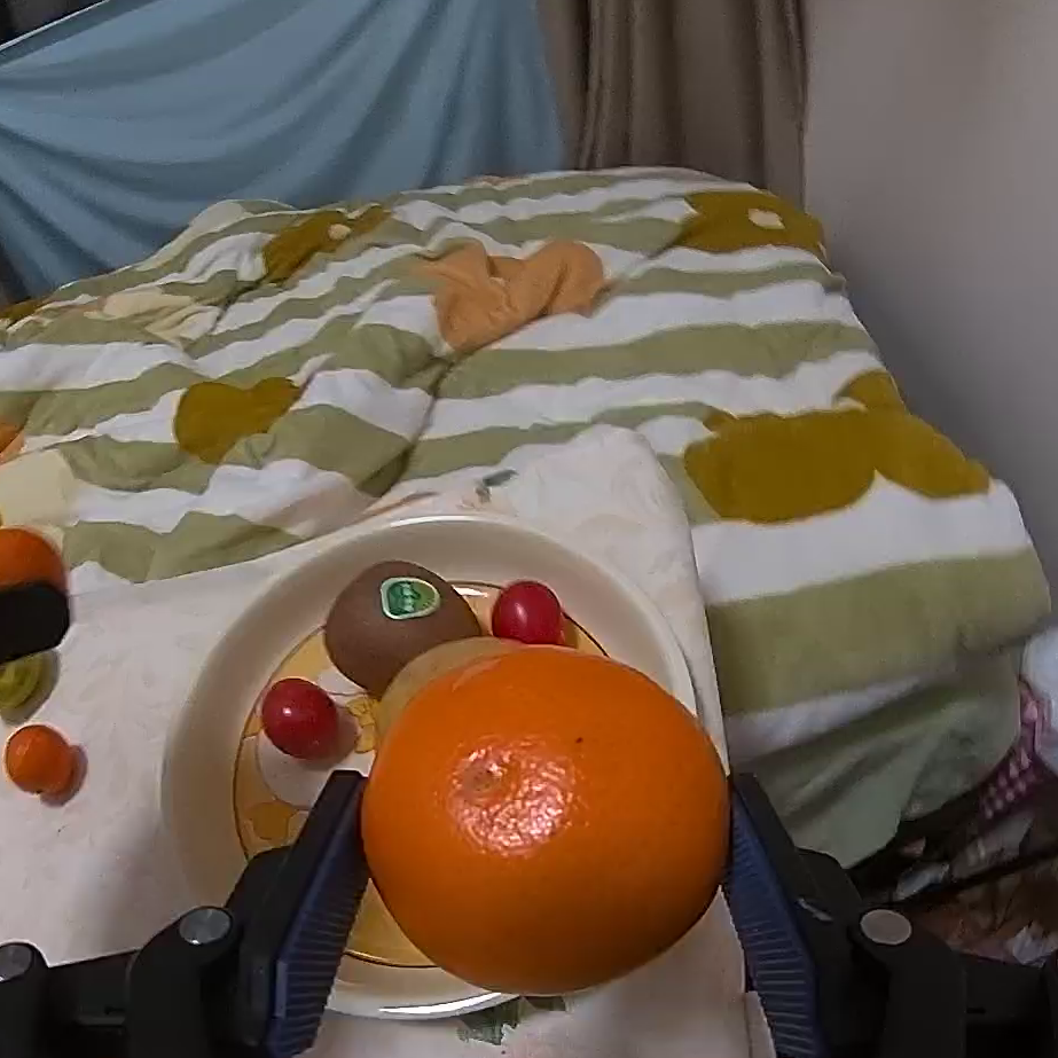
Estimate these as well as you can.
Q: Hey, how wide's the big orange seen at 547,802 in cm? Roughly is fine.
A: 5 centimetres
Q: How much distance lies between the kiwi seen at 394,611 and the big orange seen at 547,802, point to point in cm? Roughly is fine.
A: 17 centimetres
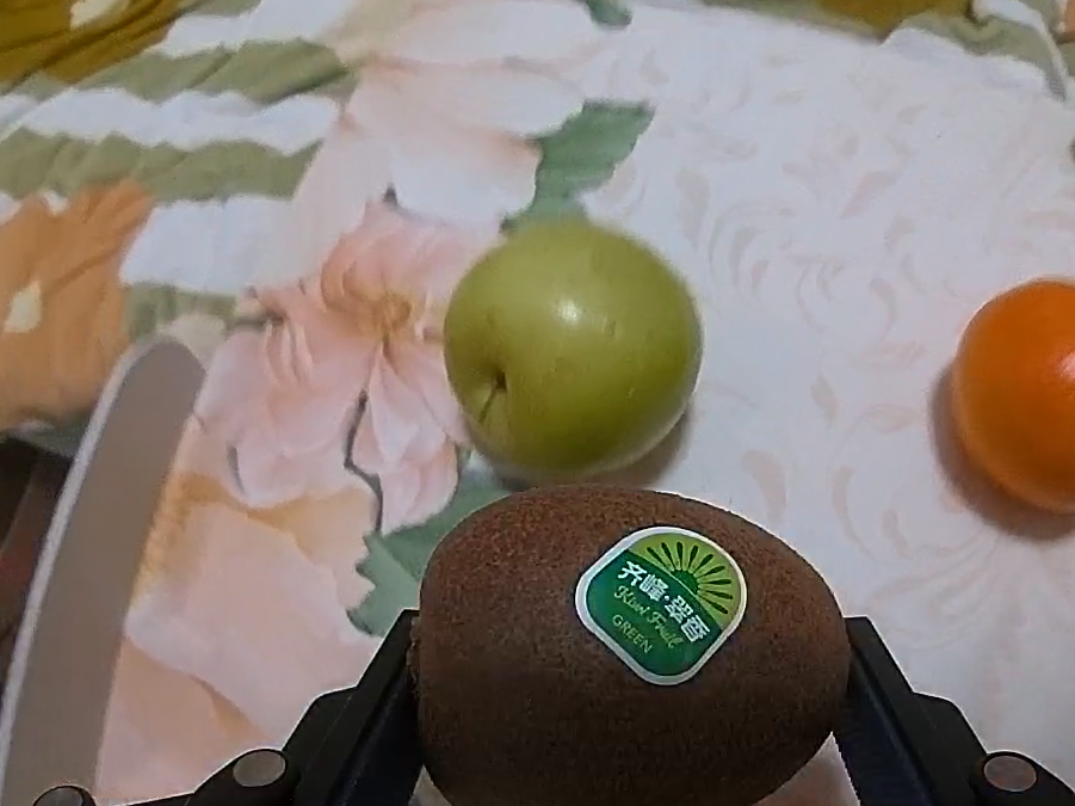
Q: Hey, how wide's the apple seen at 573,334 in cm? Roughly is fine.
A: 5 centimetres
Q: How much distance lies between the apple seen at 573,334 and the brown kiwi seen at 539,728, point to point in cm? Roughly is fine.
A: 8 centimetres
